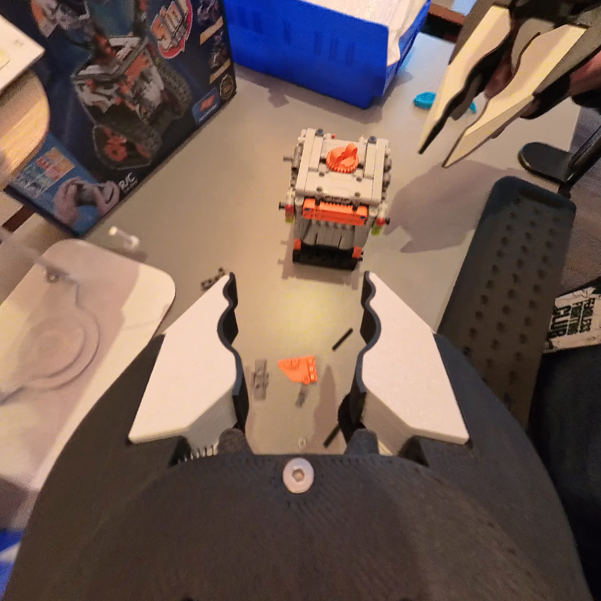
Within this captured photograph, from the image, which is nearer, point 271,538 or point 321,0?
point 271,538

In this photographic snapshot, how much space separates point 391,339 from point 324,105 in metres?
0.441

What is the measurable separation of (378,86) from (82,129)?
1.192ft

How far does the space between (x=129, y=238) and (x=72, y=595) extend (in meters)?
0.344

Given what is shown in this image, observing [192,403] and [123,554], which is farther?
[192,403]

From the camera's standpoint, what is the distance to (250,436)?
0.803ft

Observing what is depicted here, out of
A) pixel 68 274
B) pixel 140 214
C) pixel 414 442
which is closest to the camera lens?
pixel 414 442

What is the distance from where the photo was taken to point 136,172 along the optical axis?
0.323 meters

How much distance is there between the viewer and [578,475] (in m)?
0.211

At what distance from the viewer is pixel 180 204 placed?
0.328m

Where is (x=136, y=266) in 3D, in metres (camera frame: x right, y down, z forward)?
(-0.192, -0.039, 0.295)

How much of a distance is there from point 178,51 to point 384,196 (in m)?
0.292

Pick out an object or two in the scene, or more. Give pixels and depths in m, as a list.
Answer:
- printed toy box [123,114]: 0.273 m
- black axle [342,339]: 0.274 m
- grey table [227,195]: 0.335 m
- black perforated armrest [507,292]: 0.277 m
- grey brick-built cube model [338,195]: 0.212 m
- blue bin [309,48]: 0.349 m

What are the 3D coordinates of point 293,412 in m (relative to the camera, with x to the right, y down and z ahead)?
(-0.007, 0.112, 0.252)

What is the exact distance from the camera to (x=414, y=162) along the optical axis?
1.182ft

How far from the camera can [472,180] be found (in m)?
0.352

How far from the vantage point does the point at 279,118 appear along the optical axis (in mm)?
382

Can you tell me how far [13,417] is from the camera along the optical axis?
0.241 m
